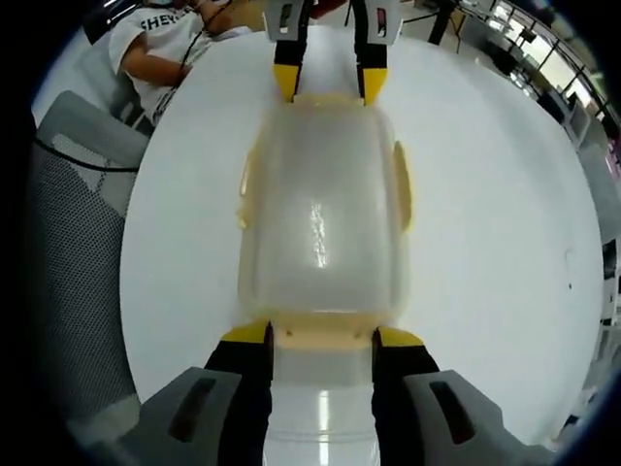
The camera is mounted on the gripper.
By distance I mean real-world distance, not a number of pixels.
The distance separating the point at (419, 285) and the point at (279, 238) is roughly 10 centimeters.
A string stretched from the point at (376, 311) to the point at (149, 205) would measure 21 centimeters.
Ranking the point at (376, 311) and the point at (149, 205) by depth, the farther comes out as the point at (149, 205).
Comparing the point at (279, 238) with the point at (479, 152), the nearer to the camera is the point at (279, 238).
Seen from the camera, the point at (348, 320) lies at a depth of 12 centimeters.
